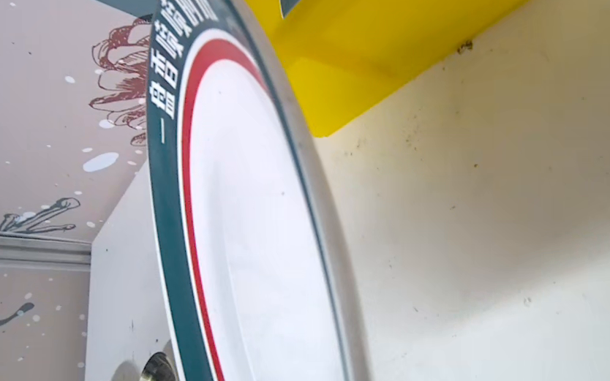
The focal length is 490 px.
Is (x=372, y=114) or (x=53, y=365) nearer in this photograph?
(x=372, y=114)

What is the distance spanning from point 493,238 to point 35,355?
0.888 meters

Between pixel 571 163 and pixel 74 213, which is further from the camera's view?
pixel 74 213

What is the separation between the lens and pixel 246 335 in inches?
7.48

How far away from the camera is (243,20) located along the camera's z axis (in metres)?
0.106

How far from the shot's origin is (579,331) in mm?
194

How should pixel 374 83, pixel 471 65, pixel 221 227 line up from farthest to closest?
pixel 374 83 > pixel 471 65 > pixel 221 227

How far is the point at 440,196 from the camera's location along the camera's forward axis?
0.271 metres

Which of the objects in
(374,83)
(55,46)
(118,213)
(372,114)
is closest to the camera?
(374,83)

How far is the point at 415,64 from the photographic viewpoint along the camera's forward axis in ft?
0.956

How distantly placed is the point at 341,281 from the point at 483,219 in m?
0.183

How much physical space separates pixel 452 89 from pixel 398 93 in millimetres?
45

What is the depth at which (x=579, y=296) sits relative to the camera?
196mm

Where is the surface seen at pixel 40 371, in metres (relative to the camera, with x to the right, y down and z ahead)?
(-0.428, 0.281, 0.896)

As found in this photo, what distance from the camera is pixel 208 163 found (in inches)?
7.49

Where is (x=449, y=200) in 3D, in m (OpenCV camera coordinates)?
(0.081, 0.005, 0.265)

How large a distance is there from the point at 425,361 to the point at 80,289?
0.863 metres

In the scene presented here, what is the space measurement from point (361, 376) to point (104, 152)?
75.5cm

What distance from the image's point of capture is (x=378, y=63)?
290 mm

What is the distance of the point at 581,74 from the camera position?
0.209 m

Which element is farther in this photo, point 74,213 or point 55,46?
point 74,213

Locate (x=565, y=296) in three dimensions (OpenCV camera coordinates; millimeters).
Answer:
(114, 43, 202)

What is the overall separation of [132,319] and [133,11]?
0.372 metres
